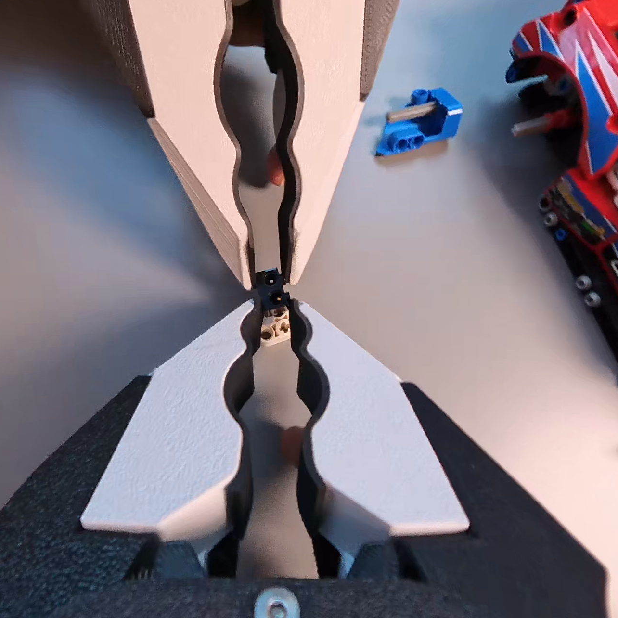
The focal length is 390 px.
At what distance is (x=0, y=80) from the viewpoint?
0.193 metres

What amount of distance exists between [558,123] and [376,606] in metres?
0.211

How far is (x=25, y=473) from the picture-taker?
13.9 cm

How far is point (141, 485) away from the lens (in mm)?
65

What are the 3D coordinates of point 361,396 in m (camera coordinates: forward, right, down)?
(0.089, 0.012, 0.021)

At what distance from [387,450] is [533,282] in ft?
0.467

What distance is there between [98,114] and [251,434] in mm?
171

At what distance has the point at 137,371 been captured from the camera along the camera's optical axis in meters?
0.156

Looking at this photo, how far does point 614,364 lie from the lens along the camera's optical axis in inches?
6.89

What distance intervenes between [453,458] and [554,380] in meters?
0.121

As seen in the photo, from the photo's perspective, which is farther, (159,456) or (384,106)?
(384,106)

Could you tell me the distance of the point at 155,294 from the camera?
166 mm

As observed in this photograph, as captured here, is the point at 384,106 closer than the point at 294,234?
No

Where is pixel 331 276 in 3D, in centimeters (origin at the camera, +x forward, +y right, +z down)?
(17.6, 0.9, -1.3)

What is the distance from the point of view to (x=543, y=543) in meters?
0.061

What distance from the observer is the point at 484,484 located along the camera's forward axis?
7.0 centimetres
